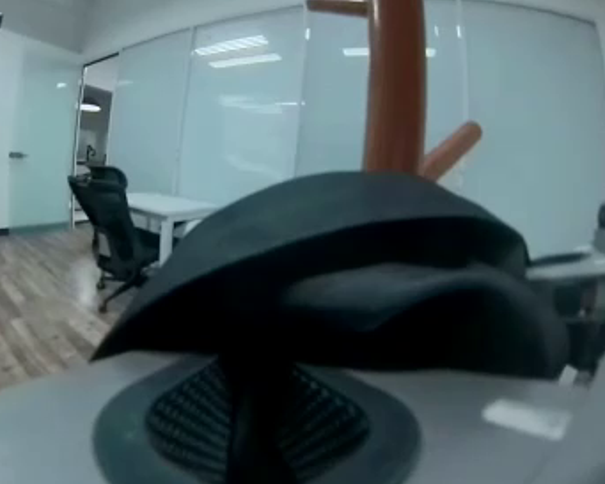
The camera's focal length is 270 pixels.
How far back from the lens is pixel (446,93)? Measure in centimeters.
About 156.1 cm.
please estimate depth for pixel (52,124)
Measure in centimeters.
About 225.5 cm.
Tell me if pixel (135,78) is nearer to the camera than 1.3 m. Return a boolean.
False
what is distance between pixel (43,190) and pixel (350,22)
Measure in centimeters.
About 391.9 cm.
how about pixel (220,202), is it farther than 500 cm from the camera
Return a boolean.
False
